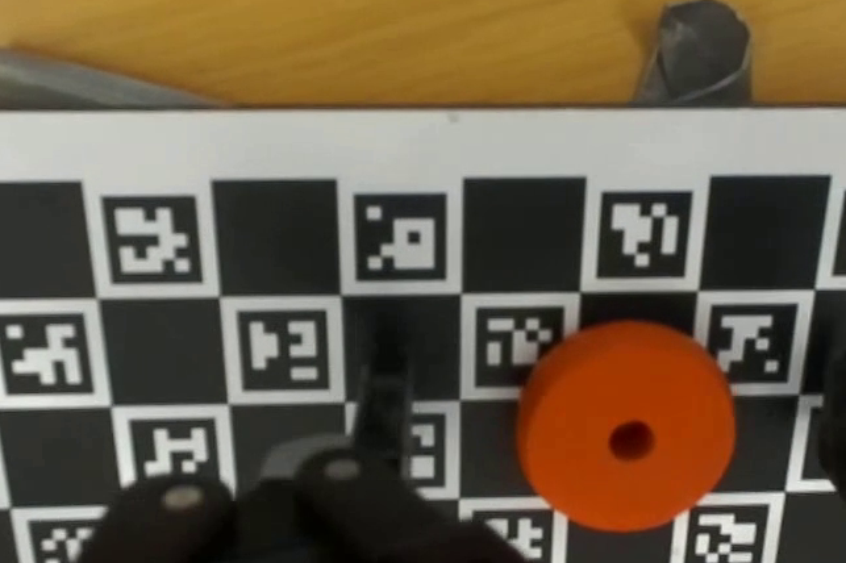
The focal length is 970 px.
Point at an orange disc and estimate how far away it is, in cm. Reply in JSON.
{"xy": [624, 425], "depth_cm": 16.6}
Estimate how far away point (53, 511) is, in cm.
17.2
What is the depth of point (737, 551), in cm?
18.1
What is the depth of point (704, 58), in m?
0.164
